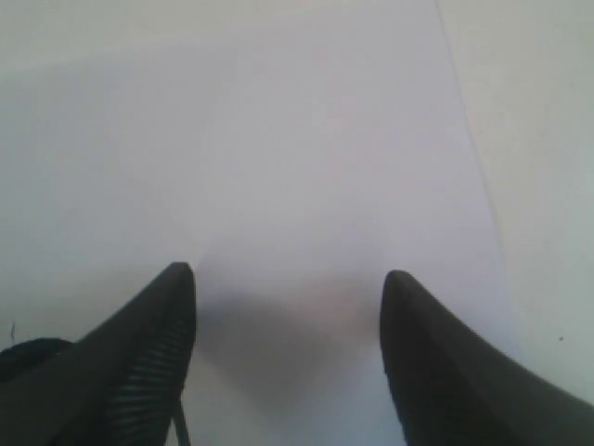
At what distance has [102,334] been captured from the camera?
3.27 inches

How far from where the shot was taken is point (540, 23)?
13.4 centimetres

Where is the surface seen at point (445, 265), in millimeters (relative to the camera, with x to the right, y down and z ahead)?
(41, 17, 128)

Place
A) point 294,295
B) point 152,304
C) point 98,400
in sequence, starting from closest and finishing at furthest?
point 98,400 < point 152,304 < point 294,295

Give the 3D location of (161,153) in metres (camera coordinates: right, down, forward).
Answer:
(-0.038, -0.014, 0.130)

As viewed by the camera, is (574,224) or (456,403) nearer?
(456,403)

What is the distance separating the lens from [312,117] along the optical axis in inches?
5.16

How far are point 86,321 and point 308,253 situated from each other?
0.063m

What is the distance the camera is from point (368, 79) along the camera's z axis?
13.3 cm

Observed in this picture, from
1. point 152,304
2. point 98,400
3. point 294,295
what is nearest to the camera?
point 98,400

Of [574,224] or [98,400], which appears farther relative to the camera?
[574,224]

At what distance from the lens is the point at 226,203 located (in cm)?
12.8

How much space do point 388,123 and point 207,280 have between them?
67mm

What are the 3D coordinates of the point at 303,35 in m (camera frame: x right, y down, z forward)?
(0.002, -0.049, 0.133)

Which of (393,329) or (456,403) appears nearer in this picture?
(456,403)

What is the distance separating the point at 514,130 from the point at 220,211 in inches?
3.40

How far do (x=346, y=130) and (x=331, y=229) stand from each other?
2.8cm

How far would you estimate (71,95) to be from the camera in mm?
132

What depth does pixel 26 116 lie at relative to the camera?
0.132 metres

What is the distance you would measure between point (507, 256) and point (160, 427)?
97 millimetres

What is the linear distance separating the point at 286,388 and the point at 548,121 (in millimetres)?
104

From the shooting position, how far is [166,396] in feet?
0.319

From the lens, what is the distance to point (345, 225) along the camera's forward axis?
0.129m
